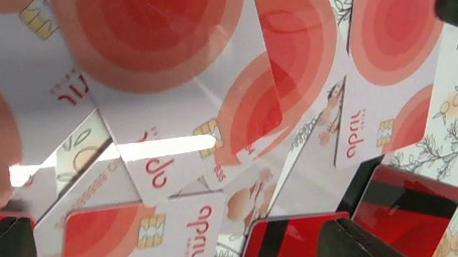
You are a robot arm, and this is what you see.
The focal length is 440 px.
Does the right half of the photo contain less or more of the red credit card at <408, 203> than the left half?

More

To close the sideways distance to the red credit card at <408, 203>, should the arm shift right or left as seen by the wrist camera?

Right

